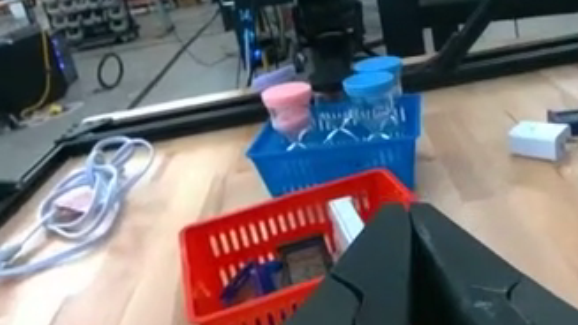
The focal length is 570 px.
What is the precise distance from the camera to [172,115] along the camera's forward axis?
0.800m

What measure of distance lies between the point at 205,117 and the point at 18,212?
0.239 meters

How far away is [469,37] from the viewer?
704 millimetres

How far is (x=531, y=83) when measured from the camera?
665 mm

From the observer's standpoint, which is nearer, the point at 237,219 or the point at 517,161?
the point at 237,219

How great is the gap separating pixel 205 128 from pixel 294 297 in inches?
18.67

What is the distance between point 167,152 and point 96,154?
3.41 inches

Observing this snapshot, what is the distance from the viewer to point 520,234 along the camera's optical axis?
40.0cm

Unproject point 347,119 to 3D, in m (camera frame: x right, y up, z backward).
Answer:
(0.052, 0.039, -0.503)

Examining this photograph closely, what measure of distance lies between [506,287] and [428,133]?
545 mm

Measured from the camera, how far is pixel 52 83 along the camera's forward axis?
13.534 ft

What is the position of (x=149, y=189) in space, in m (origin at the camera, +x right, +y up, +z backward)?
(-0.143, -0.027, -0.622)

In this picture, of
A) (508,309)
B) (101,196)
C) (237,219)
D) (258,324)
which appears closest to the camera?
(508,309)

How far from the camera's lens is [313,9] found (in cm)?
61.1

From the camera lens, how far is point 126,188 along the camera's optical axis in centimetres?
62.3

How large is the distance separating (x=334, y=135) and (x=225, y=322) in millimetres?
237

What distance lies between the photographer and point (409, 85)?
0.726 m

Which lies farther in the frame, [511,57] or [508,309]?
[511,57]

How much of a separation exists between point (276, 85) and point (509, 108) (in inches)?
10.58

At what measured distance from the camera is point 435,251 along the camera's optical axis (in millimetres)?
83

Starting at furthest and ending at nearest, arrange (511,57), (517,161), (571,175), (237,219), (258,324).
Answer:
(511,57) > (517,161) > (571,175) > (237,219) > (258,324)

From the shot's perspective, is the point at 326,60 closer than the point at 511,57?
Yes

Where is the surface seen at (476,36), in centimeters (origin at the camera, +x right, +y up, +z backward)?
(23.8, 16.1, -69.9)
